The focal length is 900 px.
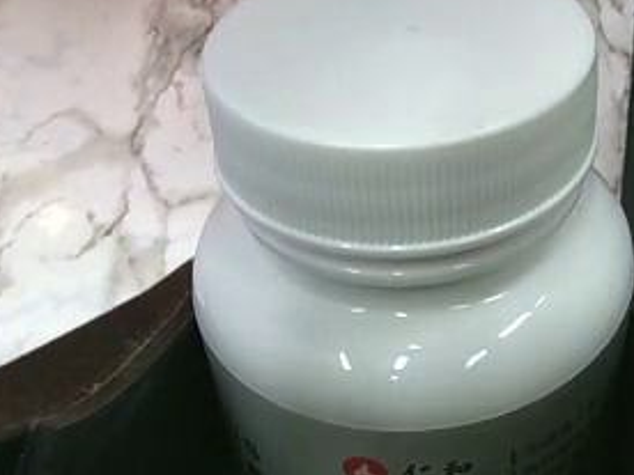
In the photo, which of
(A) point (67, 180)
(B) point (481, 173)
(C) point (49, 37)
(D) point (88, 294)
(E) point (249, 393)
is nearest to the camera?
(B) point (481, 173)

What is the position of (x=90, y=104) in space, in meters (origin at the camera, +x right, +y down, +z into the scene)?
(-0.091, -0.055, 0.385)

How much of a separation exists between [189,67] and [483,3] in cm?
31.8

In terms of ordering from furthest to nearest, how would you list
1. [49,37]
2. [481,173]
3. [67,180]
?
[49,37] > [67,180] > [481,173]

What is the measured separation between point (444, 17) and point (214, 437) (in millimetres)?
61

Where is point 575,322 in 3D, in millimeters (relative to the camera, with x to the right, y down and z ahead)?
(26, 9, 89)

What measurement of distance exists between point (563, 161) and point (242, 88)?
3.0cm

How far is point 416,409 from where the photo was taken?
87mm

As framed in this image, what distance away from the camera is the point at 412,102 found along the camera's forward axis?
0.254 ft

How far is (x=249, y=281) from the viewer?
94 mm

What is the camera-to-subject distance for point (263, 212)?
84mm

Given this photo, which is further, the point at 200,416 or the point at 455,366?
the point at 200,416

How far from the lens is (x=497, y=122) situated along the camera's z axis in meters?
0.074

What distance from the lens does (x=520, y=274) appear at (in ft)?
0.284

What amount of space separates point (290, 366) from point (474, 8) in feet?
0.131

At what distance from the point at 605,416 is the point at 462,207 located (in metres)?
0.041

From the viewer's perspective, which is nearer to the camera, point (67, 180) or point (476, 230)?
point (476, 230)

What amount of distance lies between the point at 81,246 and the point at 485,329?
282 millimetres

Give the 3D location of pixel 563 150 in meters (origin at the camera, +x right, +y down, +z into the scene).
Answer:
(0.022, -0.008, 0.079)

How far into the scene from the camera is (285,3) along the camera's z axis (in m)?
0.094

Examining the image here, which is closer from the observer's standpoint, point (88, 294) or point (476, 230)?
point (476, 230)

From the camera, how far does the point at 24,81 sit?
0.391 meters

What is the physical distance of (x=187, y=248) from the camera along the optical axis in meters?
0.349
